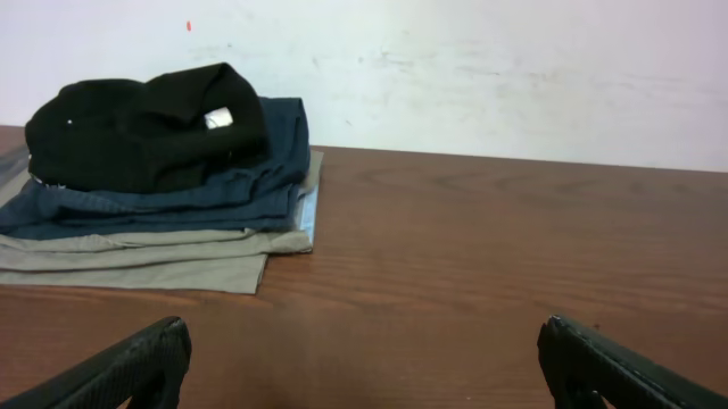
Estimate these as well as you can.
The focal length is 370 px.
1. Gripper shoves the white tag seen at (x=218, y=118) sideways, camera view: which way does it go, right or left?
left
2. For the white tag seen at (x=218, y=118) to be deleted by the crop, which half of the frame should be trimmed off, right or left?
left
